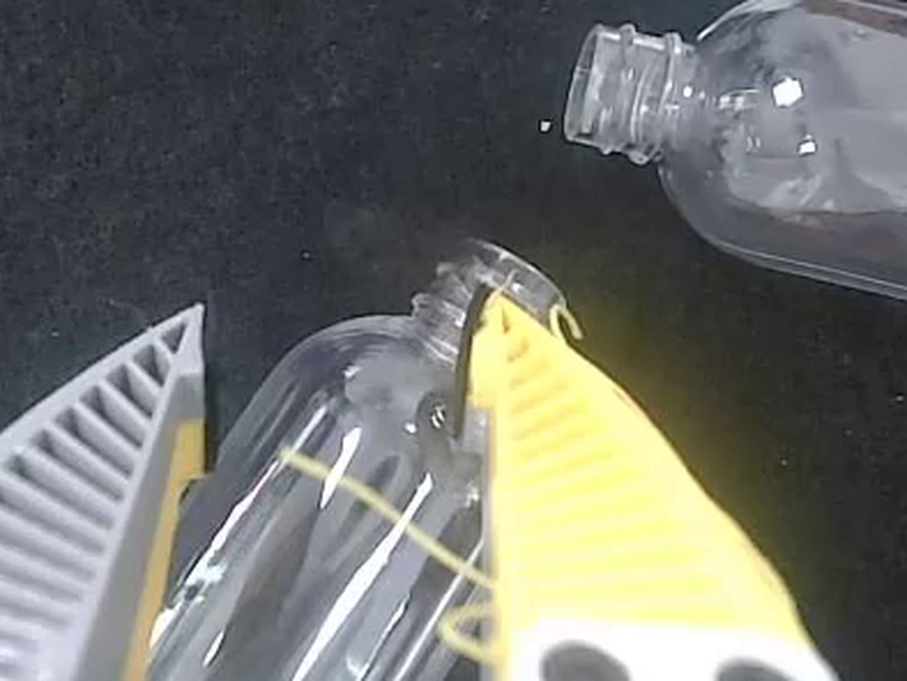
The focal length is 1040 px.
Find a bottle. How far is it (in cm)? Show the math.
Pixel: (852, 139)
Endpoints: (816, 276), (877, 0)
Size in pixels = √((877 - 816)² + (276 - 0)²) = 283 px
Real size ≈ 4.1 cm
Depth = focal length · real size / size in pixels = 1040 · 4.1 / 283 = 15.1 cm
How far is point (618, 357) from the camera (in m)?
0.171
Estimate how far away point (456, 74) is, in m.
0.183
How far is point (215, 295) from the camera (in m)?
0.174
